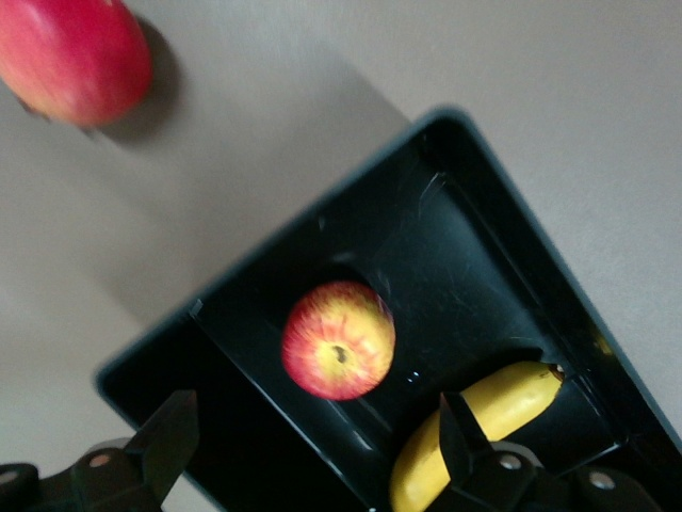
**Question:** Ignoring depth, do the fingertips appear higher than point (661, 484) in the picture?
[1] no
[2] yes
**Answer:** 2

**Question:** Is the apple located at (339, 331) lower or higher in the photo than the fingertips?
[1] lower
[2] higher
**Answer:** 2

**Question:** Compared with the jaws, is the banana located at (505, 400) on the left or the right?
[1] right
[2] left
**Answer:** 1

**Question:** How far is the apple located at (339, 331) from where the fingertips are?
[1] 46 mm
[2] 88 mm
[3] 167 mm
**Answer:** 2

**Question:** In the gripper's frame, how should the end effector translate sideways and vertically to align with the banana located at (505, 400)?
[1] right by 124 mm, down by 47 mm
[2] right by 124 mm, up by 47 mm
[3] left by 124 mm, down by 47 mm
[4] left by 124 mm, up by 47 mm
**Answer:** 1

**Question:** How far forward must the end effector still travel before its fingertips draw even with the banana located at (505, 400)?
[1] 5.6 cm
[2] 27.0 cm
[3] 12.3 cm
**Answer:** 3

